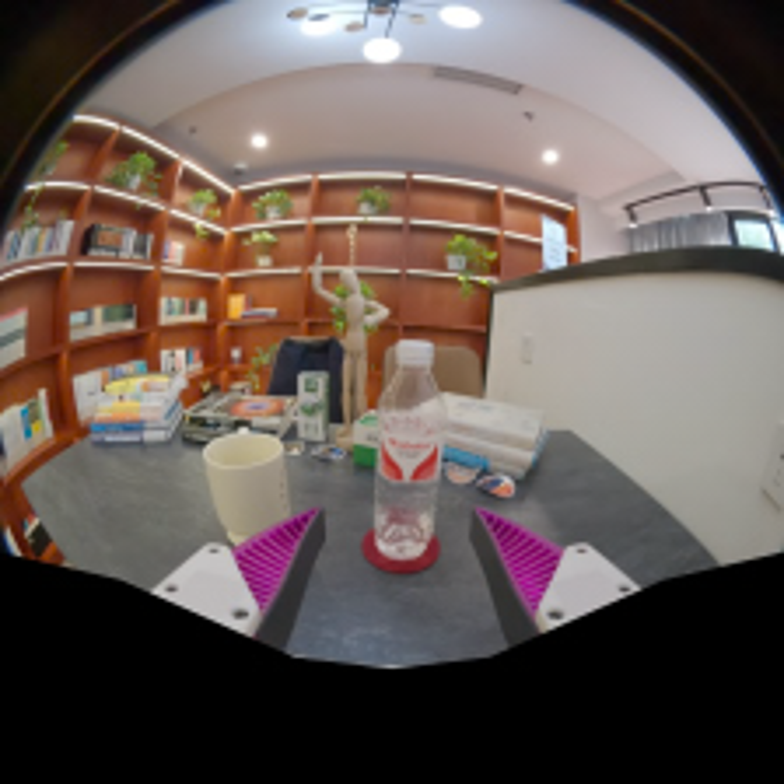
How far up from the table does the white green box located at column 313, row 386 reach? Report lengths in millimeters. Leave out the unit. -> 132
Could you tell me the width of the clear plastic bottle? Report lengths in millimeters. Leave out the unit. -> 52
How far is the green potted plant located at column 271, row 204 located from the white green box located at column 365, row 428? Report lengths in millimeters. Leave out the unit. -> 2463
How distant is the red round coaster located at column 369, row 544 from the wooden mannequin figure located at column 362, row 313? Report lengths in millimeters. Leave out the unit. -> 375
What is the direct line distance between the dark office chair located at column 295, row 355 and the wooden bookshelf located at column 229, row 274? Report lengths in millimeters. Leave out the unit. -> 1754
